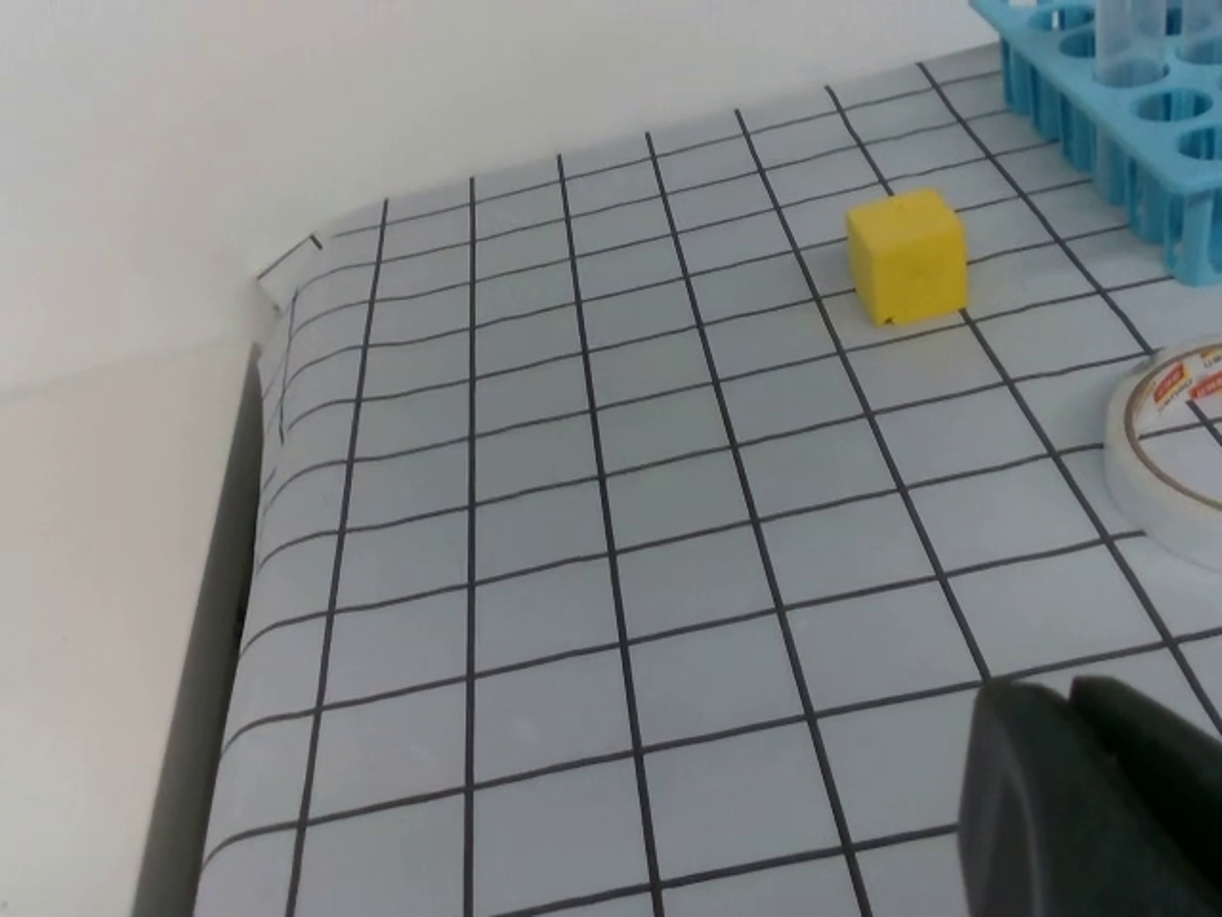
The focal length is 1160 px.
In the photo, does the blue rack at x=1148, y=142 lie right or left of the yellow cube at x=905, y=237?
right
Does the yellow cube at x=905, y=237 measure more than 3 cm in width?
yes
